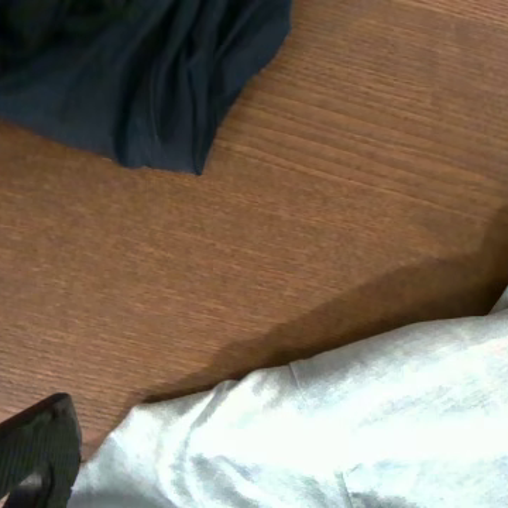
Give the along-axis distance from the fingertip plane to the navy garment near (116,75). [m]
About 0.138 metres, forward only.

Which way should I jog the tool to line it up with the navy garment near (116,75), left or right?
Left, I think.

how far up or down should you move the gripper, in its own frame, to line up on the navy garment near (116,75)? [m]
You'd move 0.055 metres up.

